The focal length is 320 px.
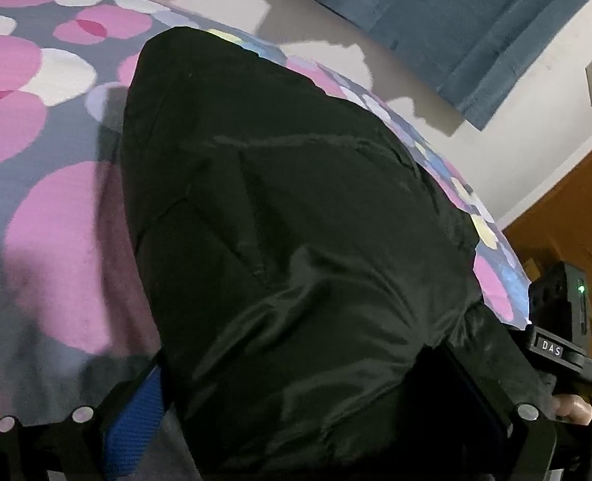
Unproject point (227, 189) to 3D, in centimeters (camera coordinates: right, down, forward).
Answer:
(-2.6, -2.0, 11.8)

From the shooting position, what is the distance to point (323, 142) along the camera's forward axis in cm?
14.9

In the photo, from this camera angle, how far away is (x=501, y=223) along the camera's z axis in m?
1.990

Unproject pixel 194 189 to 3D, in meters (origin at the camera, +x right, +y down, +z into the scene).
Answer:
(-0.040, -0.021, 0.120)

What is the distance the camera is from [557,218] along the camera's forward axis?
1646mm

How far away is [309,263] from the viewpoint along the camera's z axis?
0.341 feet

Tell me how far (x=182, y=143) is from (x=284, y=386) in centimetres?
11.0

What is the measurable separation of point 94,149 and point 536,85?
1.644m

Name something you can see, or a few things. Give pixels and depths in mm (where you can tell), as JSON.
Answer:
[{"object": "black jacket", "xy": [286, 247], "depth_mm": 105}, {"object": "bed", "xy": [0, 216]}]

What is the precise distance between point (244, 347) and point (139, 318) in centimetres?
7.8

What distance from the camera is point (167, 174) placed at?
129 millimetres

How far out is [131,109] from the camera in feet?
0.542

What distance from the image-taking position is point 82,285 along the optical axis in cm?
12.8

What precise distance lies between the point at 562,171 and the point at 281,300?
8.270ft

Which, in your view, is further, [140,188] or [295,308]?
[140,188]

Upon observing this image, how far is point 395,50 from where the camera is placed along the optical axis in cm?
74.0

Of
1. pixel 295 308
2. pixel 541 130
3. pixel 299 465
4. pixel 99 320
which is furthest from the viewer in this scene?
pixel 541 130

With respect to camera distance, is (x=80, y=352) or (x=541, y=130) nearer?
(x=80, y=352)
